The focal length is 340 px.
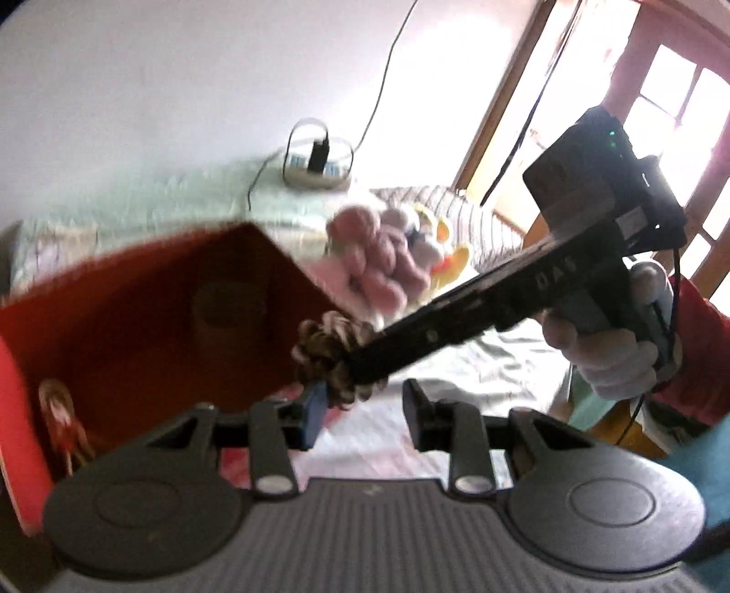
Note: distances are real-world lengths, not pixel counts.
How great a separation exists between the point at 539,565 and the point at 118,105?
2.402 ft

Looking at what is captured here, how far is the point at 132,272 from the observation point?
0.261 metres

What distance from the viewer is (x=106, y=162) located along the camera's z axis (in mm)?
458

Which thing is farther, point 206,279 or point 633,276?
point 206,279

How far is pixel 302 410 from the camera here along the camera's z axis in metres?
0.100

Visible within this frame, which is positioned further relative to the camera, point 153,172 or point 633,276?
point 153,172

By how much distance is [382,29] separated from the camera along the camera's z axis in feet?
2.301

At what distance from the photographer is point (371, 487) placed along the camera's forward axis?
6.1 centimetres

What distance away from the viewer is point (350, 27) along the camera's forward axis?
2.089ft

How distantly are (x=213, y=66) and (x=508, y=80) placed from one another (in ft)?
4.509

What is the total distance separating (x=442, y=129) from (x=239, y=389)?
1.254 meters

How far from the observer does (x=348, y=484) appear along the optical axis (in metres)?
0.062

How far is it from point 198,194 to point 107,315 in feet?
1.304

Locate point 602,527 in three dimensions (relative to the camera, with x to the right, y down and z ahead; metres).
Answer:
(0.041, 0.040, 0.042)

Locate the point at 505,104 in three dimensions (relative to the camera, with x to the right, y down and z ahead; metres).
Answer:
(0.618, -0.963, 1.356)

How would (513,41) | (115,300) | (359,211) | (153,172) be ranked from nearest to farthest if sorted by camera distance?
(115,300), (359,211), (153,172), (513,41)

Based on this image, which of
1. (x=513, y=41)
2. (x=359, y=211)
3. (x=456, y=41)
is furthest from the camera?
(x=513, y=41)

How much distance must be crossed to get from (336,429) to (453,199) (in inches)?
49.38

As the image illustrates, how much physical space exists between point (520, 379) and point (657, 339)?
1.229 feet

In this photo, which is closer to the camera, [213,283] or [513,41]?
[213,283]

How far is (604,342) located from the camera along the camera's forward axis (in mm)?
150

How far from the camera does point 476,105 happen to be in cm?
126.1

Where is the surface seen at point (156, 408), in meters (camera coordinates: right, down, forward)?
(-0.215, 0.100, 0.277)
